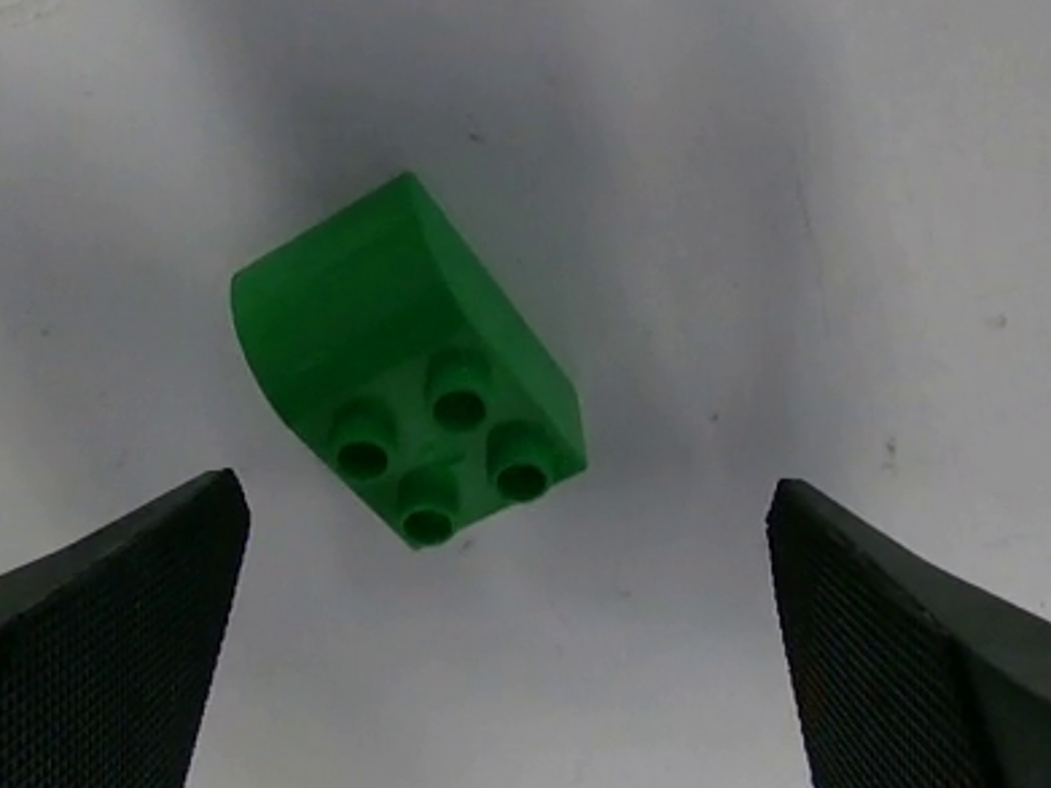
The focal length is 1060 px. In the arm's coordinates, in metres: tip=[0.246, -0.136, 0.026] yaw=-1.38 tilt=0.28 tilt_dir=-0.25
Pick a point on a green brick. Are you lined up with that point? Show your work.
Green brick: at (399, 321)
Where the gripper would land: (499, 484)
Gap right in the picture ≈ -0.012 m
Gap up in the picture ≈ 0.026 m
Picture right, in the arm's axes = (cos(yaw), sin(yaw)) = (cos(-1.38), sin(-1.38)) = (0.190, -0.982)
Picture up, in the arm's axes = (-sin(yaw), cos(yaw)) = (0.982, 0.190)
Move = gap right × picture right + gap up × picture up = -0.012 × (0.190, -0.982) + 0.026 × (0.982, 0.190) = (0.023, 0.017) m
New position = tip + move = (0.246, -0.136) + (0.023, 0.017) = (0.269, -0.119) m
Length of the move = √(0.023² + 0.017²) = 0.029 m
Lined up (within 0.02 m)? 0.029 ≥ 0.02, so no
